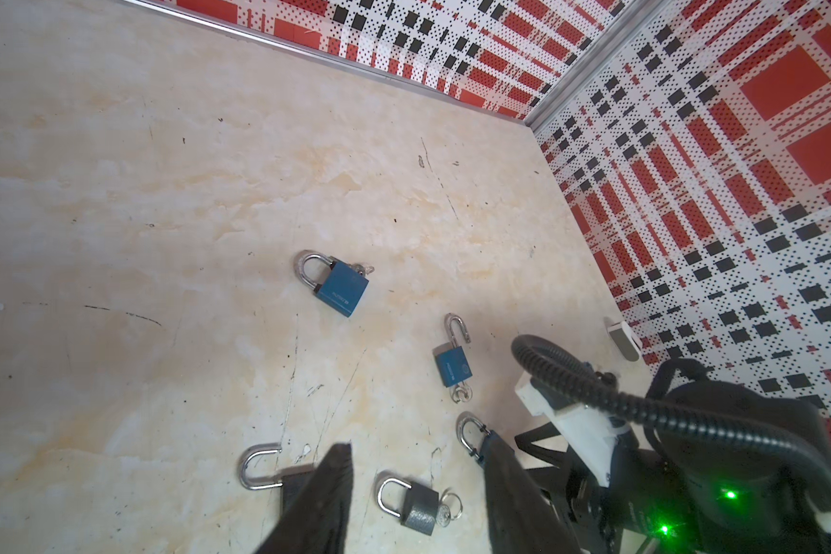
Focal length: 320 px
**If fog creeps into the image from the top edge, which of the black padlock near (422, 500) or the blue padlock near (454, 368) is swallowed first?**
The blue padlock

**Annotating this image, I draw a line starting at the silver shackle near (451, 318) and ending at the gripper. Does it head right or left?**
Left

